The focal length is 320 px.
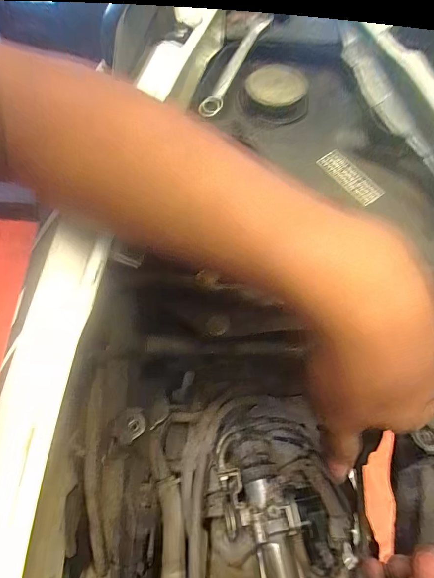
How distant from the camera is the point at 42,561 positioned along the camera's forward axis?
23.3cm

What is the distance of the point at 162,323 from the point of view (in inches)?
11.03

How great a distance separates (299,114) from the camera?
303 millimetres

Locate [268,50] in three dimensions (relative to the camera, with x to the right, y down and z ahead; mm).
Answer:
(53, -244, 326)

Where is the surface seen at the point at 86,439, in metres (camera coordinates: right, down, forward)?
(-0.110, 0.128, 0.269)

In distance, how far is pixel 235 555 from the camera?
1.213 ft

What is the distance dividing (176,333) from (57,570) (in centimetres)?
19.8

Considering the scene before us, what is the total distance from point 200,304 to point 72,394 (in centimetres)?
13.8

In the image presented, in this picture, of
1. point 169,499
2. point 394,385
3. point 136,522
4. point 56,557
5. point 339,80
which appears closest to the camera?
point 394,385

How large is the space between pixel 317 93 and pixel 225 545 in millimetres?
503

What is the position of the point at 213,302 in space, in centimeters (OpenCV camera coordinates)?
(-0.3, 1.1, 25.9)

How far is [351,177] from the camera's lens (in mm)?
249

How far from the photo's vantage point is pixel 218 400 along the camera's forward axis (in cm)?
43.4

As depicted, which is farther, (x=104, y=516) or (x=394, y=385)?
(x=104, y=516)

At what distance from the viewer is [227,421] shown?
0.419 metres

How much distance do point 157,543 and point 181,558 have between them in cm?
9.2

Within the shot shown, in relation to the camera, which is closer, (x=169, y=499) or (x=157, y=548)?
(x=169, y=499)

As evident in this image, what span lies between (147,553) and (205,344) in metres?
0.316

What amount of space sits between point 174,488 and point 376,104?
45.7 cm

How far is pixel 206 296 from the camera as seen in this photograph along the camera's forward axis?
25.6 cm

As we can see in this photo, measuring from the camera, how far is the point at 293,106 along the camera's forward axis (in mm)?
296

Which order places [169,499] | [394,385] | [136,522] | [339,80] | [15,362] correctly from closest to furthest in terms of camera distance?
[394,385] → [15,362] → [339,80] → [169,499] → [136,522]

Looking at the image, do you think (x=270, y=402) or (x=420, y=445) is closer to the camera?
(x=420, y=445)
